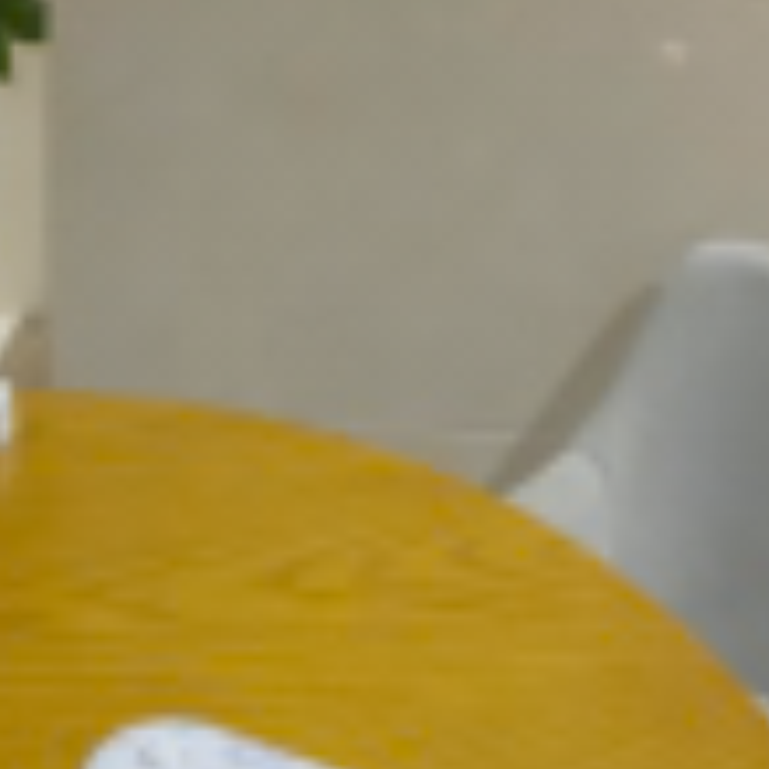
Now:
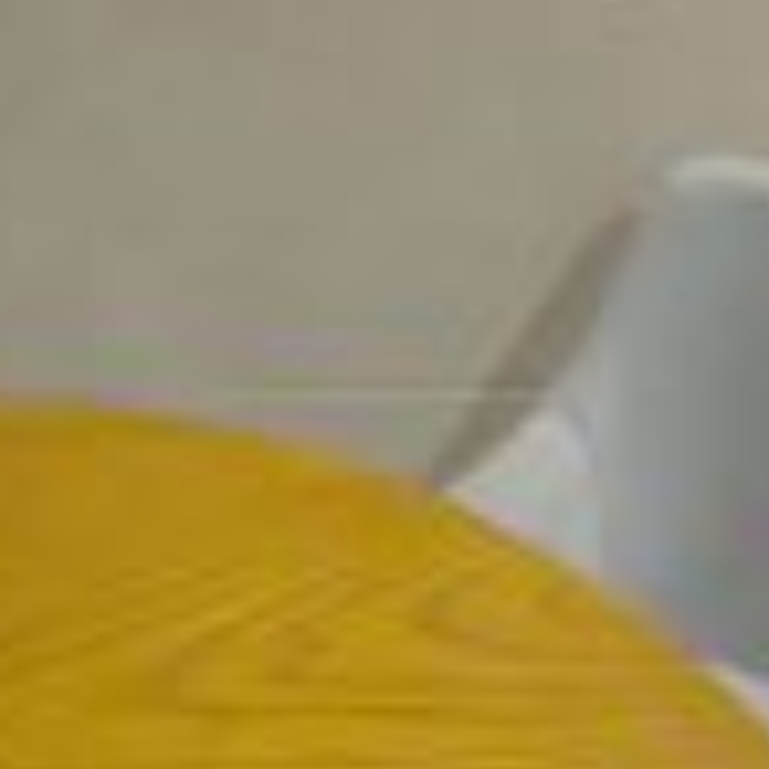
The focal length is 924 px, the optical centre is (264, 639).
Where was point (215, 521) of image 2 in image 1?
[313, 492]
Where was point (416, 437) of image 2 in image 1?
[463, 473]
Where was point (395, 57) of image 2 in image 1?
[459, 146]
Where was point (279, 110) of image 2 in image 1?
[360, 186]
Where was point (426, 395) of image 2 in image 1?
[473, 437]
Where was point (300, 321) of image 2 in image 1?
[369, 367]
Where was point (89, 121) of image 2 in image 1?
[202, 185]
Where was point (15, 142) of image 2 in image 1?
[139, 198]
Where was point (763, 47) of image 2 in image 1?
out of view
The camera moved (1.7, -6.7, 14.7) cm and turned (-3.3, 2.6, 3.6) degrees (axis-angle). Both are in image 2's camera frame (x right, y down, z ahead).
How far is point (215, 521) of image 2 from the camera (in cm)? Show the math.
Match in image 1: (313, 492)
Lens distortion: small
Corrected for the turn = (313, 492) rotated by (3.3, -2.6, -3.6) degrees = (260, 436)
Disparity in y = 436 - 521 = -85 px
Pixels from centre = 436 - 639 = -203 px
Depth = (focal length * move down - pixels from centre * move ahead) / disparity = (924 * (-6.7) - (-203) * 14.7) / (-85) = (-6190.8 - (-2984.1)) / (-85) = -3206.7 / (-85) = 37.7 cm
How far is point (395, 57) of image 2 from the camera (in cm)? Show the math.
Match in image 1: (459, 146)
Lens distortion: too large to triangulate
Depth by eye ~ 72.5 cm
